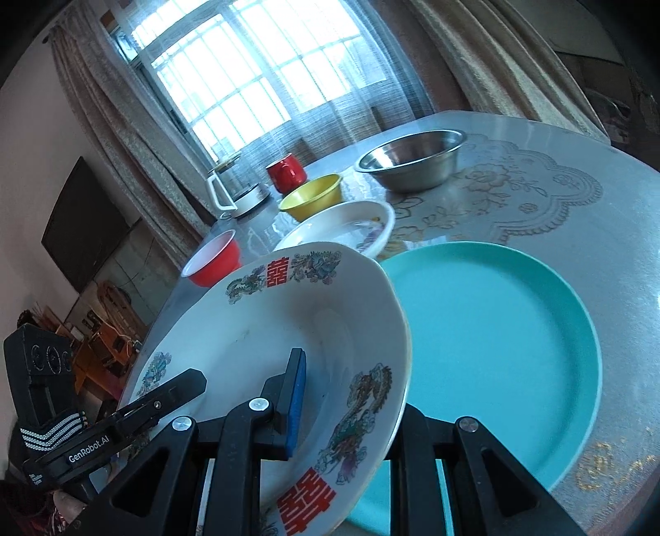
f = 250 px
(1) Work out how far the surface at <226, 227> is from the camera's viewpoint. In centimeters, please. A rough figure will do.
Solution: 71cm
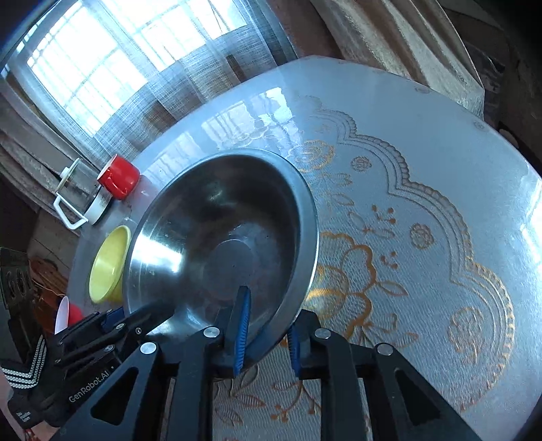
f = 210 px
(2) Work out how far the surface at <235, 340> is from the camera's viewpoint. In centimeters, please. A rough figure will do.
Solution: 7cm
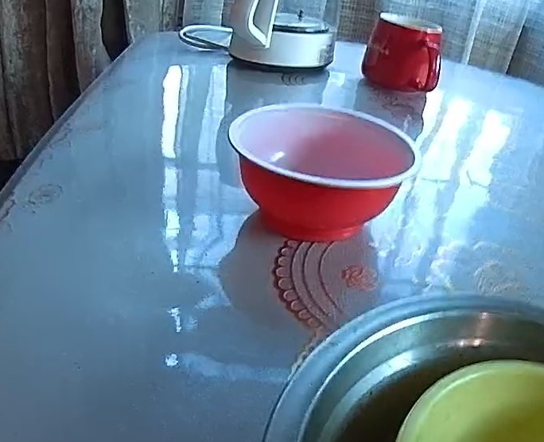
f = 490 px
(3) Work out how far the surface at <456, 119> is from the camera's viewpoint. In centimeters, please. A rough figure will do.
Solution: 53cm
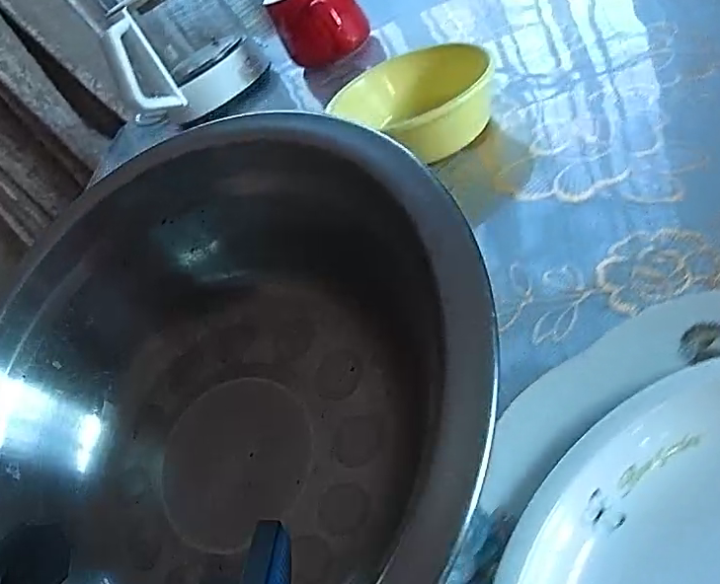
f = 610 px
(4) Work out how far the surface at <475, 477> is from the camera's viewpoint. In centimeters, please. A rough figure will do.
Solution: 9cm
